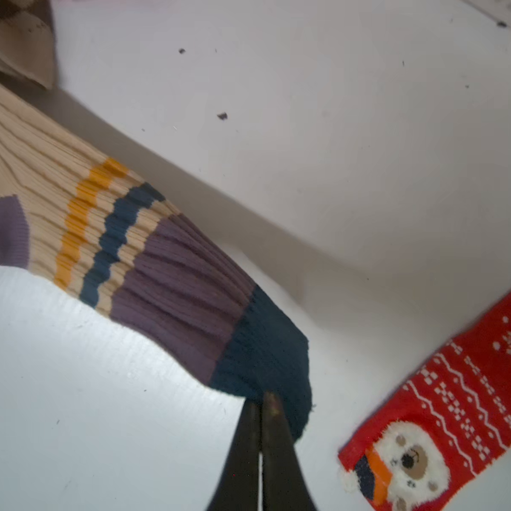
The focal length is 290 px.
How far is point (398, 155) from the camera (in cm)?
18.8
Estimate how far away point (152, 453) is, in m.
0.185
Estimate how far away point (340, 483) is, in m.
0.199
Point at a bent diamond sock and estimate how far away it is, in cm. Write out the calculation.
Location: (48, 210)
Edge pixels: (37, 274), (116, 162)
Size in the image = sqrt((116 - 37)^2 + (274 - 162)^2) = 137 px
True size: about 7.8 cm
Distance from the camera = focal length * true size / size in the image = 290 * 7.8 / 137 = 16.5 cm
